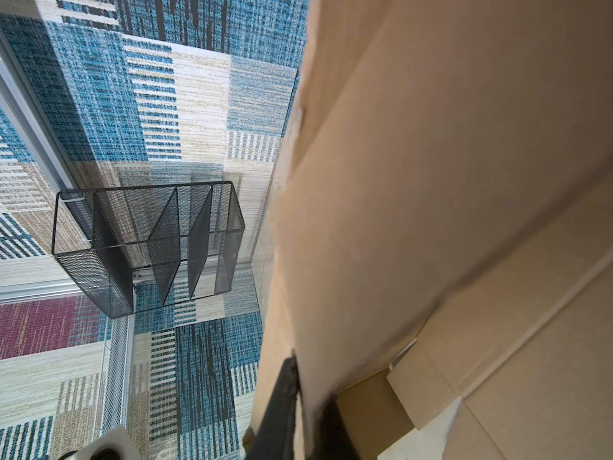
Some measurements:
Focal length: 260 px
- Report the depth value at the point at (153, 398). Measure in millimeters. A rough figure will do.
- 668 millimeters
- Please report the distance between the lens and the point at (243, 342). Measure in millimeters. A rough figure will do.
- 800 millimeters
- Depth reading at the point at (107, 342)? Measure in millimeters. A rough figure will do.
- 699 millimeters
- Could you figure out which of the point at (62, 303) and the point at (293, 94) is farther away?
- The point at (62, 303)
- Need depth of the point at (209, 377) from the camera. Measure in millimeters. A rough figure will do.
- 727 millimeters
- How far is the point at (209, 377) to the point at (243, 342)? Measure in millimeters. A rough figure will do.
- 124 millimeters
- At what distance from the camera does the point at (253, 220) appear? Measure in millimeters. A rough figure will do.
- 743 millimeters
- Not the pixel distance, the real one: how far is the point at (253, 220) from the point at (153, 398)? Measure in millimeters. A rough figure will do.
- 502 millimeters
